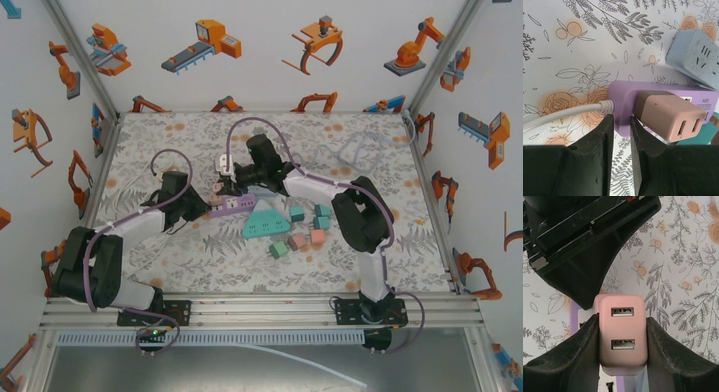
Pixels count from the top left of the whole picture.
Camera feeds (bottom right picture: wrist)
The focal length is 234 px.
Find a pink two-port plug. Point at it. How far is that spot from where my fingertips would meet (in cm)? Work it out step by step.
Where the fingertips would meet: pixel (623, 321), depth ≈ 14.9 cm
Pink two-port plug: pixel (621, 334), depth ≈ 12.0 cm
Ahead = object depth - fingertip depth = 12.0 - 14.9 = -2.9 cm
Right of the fingertips ≈ -0.1 cm
Down from the fingertips ≈ 0.3 cm
Total distance = √(ahead² + right² + down²) = √((-2.9)² + (-0.1)² + 0.3²) = 2.9 cm
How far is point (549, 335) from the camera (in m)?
0.246
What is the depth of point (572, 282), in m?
0.191
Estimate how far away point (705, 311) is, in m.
0.299
